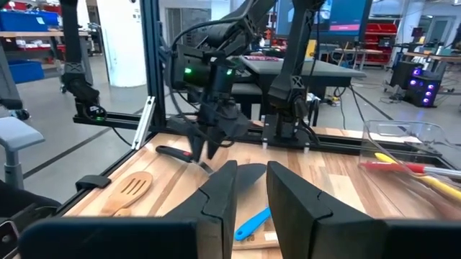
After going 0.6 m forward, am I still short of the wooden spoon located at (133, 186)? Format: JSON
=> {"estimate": false}
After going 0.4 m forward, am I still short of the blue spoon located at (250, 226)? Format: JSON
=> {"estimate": false}
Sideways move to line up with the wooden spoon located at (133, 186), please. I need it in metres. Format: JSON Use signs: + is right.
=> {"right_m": -0.194}
